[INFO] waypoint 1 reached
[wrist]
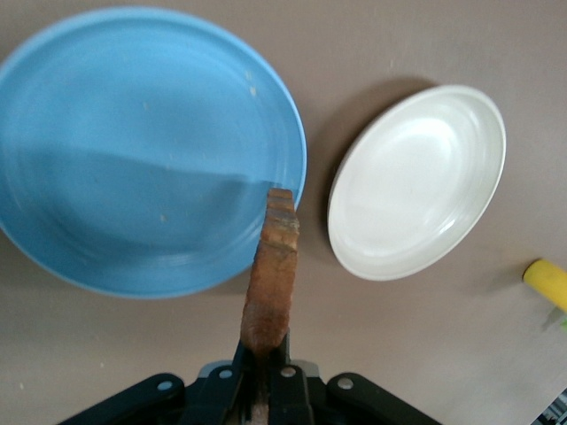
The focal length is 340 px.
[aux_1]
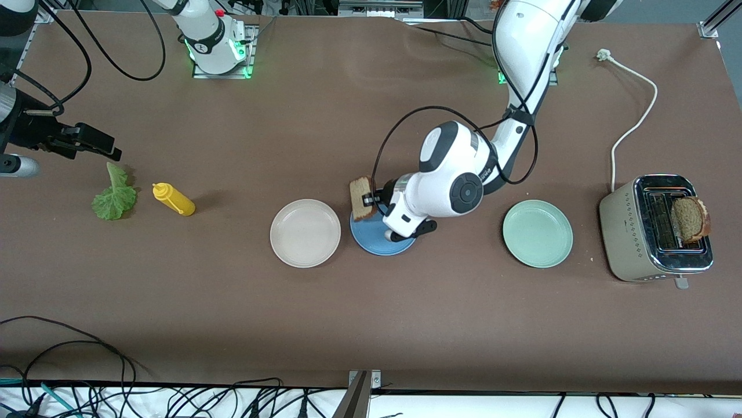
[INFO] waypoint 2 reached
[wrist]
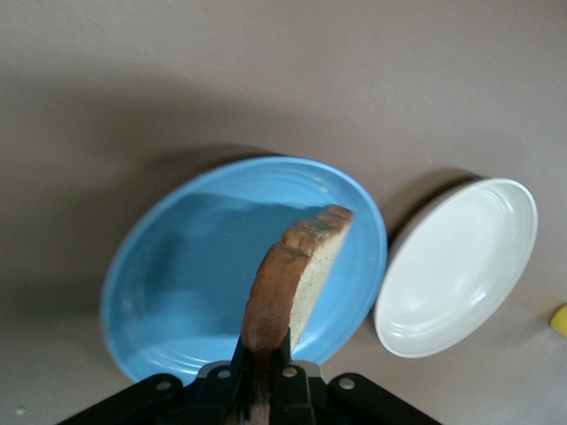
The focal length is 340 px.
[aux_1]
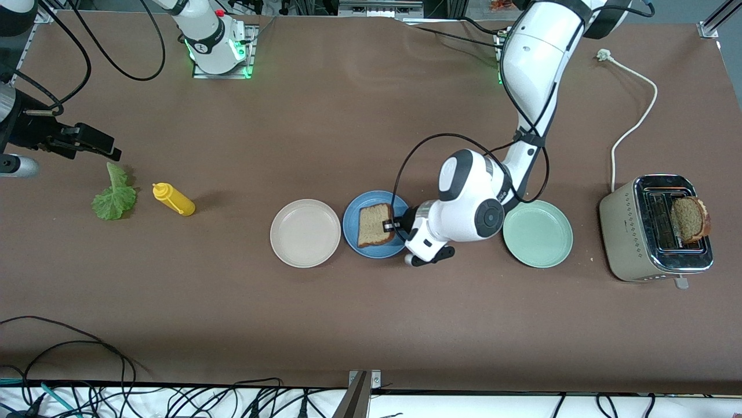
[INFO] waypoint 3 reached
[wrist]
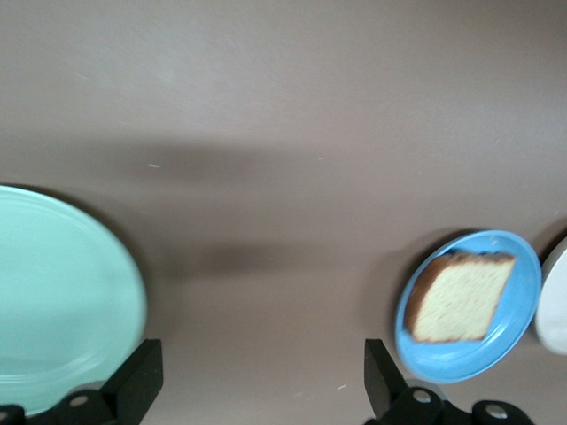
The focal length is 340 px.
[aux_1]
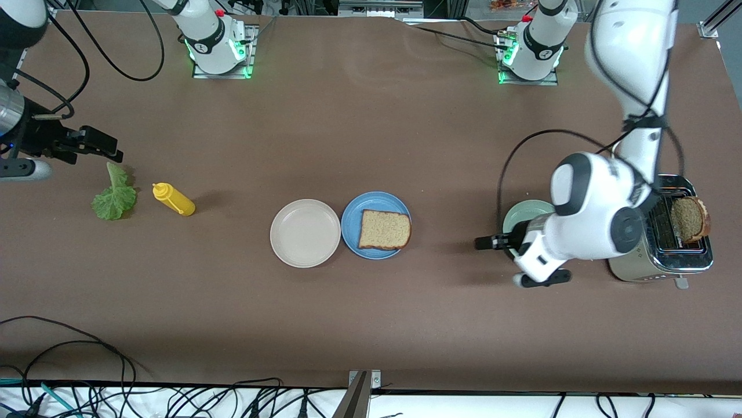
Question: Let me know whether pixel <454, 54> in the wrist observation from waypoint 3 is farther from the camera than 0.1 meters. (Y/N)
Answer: Y

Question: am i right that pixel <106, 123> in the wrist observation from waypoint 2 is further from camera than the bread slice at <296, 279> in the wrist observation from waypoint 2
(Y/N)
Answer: Y

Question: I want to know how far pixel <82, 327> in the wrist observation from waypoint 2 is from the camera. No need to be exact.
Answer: Its depth is about 0.22 meters.

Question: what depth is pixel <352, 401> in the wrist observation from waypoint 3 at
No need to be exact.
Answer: Approximately 0.42 meters.

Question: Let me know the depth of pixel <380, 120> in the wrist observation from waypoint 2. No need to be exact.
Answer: Roughly 0.25 meters.

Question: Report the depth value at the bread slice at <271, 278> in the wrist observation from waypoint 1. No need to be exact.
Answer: Around 0.13 meters.

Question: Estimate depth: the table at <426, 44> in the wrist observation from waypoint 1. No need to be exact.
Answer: The camera is 0.28 meters from the table at <426, 44> in the wrist observation from waypoint 1.

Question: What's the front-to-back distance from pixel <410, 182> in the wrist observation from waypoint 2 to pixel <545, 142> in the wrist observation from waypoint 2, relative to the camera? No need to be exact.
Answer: Roughly 0.05 meters.

